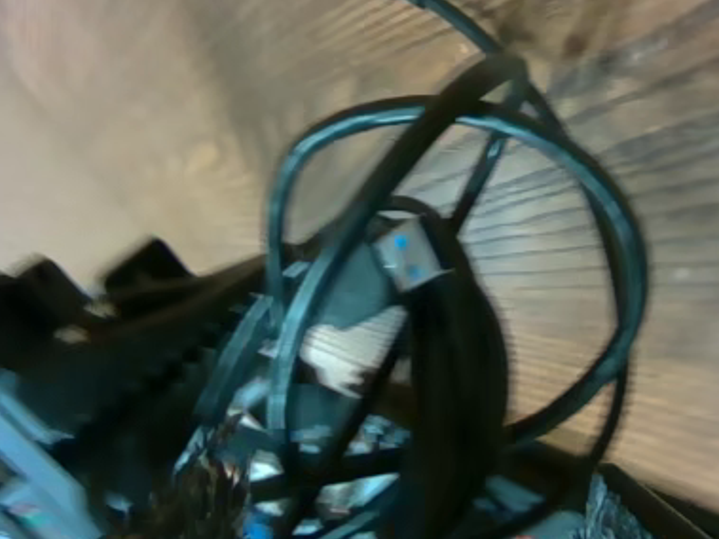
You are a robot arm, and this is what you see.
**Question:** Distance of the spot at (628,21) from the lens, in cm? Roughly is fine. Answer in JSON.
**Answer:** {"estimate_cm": 12}

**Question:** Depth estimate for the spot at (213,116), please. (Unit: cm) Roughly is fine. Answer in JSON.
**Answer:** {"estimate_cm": 34}

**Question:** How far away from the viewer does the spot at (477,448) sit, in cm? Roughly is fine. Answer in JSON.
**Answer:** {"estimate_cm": 12}

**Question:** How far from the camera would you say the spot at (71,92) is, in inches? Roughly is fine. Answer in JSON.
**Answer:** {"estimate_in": 23}

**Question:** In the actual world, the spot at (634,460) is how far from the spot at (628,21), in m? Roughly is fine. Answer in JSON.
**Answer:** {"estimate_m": 0.19}

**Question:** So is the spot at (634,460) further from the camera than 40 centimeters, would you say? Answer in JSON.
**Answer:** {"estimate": false}

